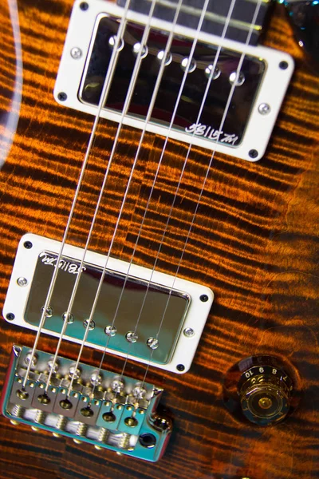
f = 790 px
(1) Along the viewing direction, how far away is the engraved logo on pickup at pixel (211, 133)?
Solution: 31.6 centimetres
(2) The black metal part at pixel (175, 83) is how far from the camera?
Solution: 31.3 centimetres
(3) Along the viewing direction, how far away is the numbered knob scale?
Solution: 33.6 centimetres
